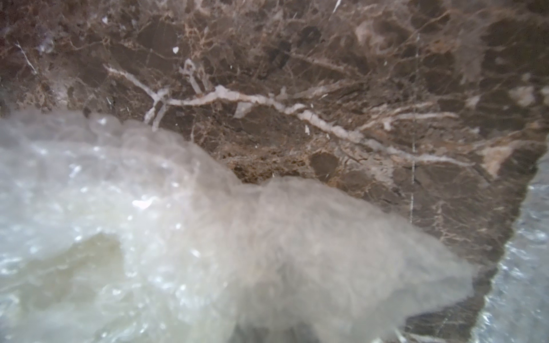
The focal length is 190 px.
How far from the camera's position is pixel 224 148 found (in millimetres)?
126

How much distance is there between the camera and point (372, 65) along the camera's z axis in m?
0.102

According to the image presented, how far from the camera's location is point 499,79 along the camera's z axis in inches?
3.64

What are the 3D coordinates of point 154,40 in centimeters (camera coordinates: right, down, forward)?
(-7.7, -7.8, 12.3)

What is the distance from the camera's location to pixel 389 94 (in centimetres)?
10.3

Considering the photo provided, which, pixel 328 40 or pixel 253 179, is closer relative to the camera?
pixel 328 40

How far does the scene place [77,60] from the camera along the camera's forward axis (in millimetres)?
137

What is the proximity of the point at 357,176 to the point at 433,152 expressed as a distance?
0.040 meters

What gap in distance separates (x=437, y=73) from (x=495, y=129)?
0.127 ft

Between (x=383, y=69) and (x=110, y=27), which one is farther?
(x=110, y=27)

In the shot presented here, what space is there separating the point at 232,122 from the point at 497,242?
0.163m

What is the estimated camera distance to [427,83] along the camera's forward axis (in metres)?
0.099

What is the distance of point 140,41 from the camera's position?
125mm

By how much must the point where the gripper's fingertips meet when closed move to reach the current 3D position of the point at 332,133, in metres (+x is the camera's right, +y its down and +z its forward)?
(0.034, -0.071, 0.017)

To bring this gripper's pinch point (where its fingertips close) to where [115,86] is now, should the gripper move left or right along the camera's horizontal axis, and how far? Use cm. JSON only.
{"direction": "left", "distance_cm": 11.2}

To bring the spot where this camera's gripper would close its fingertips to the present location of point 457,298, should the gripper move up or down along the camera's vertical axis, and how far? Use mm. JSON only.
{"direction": "down", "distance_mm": 20}

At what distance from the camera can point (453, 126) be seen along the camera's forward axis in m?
0.100

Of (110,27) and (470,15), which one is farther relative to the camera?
(110,27)

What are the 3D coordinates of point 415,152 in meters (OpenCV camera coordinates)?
(0.078, -0.009, 0.105)

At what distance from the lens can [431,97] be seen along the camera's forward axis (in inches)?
3.91

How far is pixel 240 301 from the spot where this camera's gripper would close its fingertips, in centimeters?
2.2

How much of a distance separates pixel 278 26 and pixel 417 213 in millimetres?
127

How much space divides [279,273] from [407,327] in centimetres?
9.6

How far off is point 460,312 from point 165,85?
0.226 metres

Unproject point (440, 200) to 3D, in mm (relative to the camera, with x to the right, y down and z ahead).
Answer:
(93, 16, 107)
